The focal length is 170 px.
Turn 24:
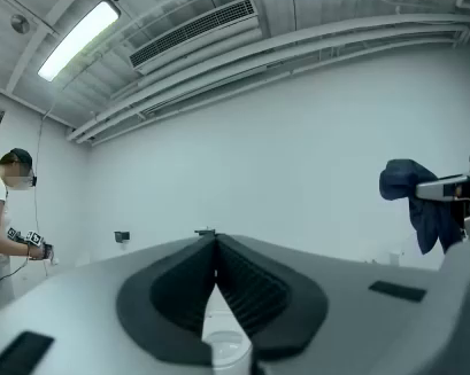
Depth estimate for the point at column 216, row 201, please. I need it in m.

1.62 m

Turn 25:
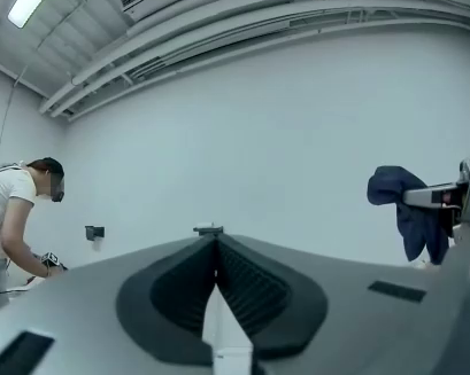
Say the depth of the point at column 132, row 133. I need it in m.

1.38 m

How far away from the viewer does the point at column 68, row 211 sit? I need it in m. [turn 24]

1.90 m

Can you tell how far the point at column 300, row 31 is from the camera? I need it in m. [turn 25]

1.03 m

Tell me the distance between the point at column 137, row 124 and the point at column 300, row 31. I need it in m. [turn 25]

1.69 m

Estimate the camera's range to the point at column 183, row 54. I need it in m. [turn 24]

1.23 m

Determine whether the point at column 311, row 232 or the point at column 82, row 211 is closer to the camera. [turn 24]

The point at column 311, row 232

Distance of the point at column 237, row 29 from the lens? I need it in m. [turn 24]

1.06 m

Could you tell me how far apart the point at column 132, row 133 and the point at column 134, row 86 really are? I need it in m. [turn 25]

0.52 m

